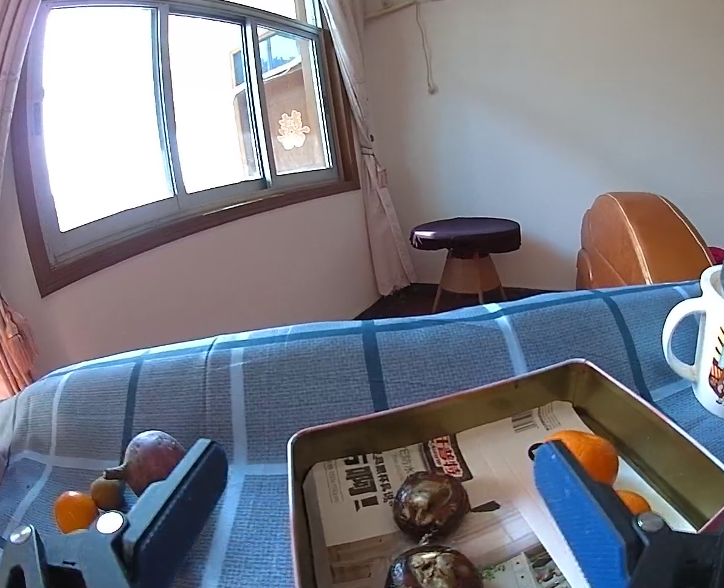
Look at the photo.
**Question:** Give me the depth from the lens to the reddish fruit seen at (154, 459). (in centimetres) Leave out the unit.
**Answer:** 19.0

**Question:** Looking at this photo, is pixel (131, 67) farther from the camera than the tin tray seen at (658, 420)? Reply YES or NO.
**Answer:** YES

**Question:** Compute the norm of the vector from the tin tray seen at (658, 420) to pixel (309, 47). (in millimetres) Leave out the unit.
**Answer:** 2399

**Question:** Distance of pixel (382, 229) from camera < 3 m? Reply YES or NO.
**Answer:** YES

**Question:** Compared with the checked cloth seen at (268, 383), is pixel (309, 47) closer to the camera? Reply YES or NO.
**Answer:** NO

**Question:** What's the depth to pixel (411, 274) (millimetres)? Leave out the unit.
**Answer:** 2436

